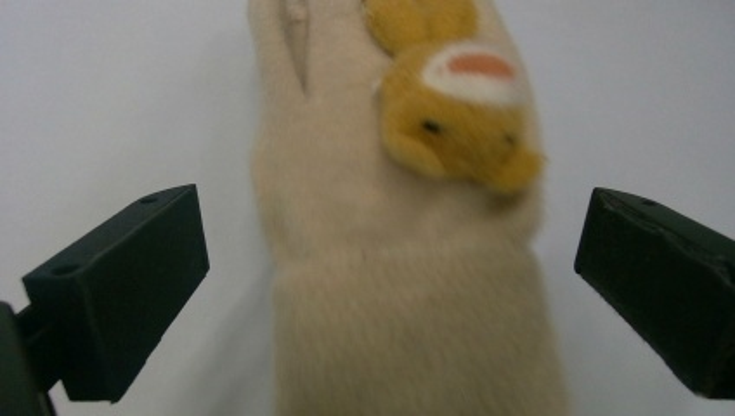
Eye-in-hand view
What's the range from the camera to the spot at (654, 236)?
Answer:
0.064 m
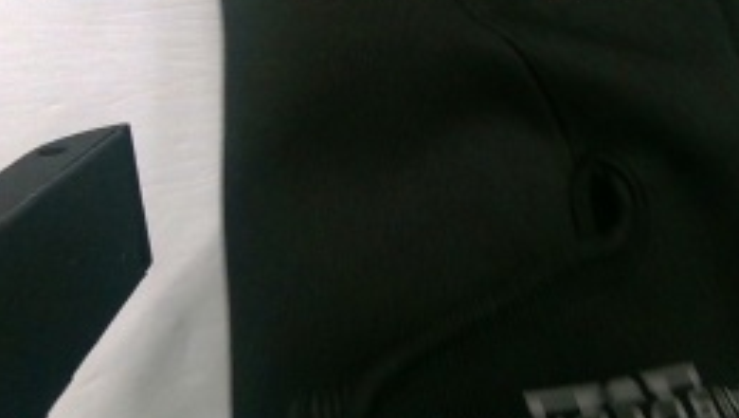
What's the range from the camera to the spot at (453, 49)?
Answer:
0.105 m
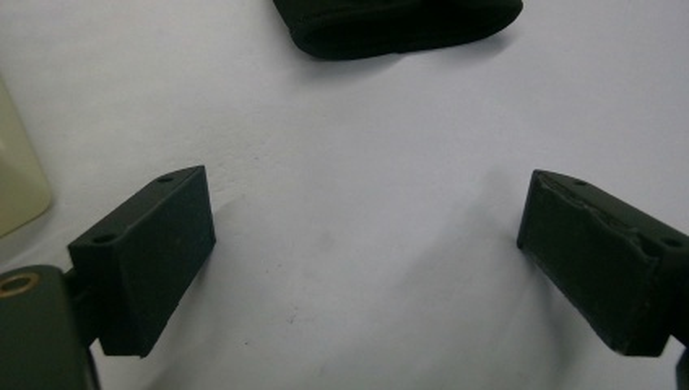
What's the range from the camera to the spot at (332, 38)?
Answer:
0.130 m
